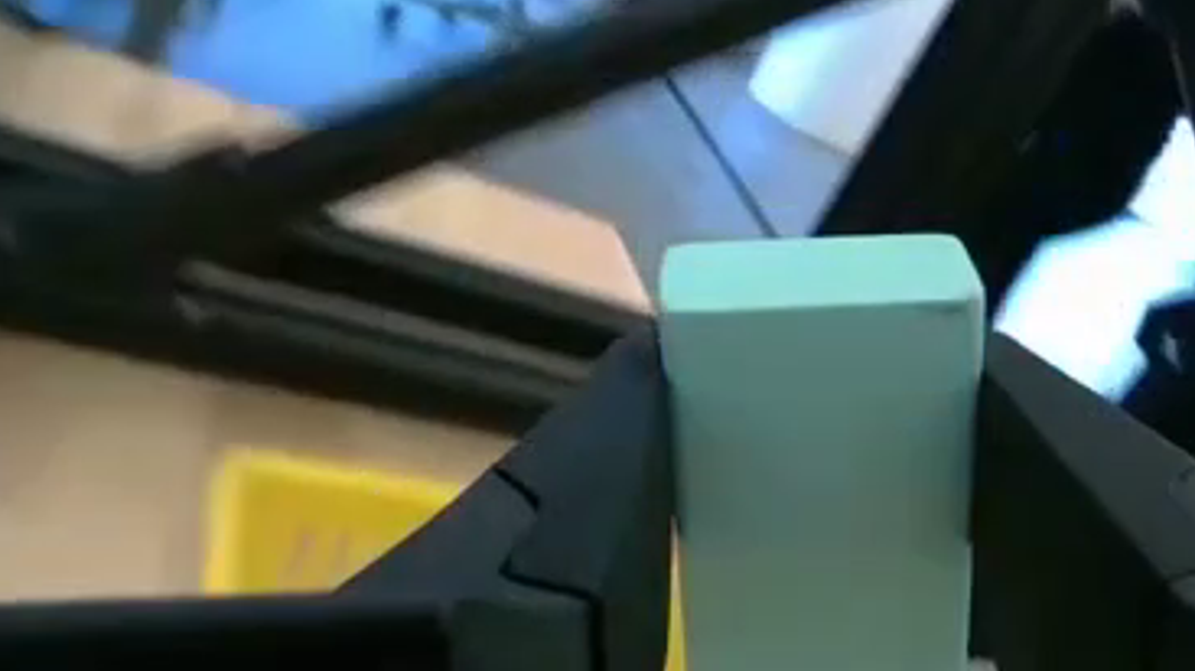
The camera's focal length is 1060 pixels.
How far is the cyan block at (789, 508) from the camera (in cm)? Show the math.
Physical span ≈ 2.6 cm
Opposite edges: (678, 508), (968, 508)
Apparent span = 968 - 678 = 290 px
Distance = focal length · physical span / apparent span = 1060 · 2.6 / 290 = 9.5 cm
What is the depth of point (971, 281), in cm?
9.2
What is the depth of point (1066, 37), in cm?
31.9
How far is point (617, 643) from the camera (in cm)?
7.5
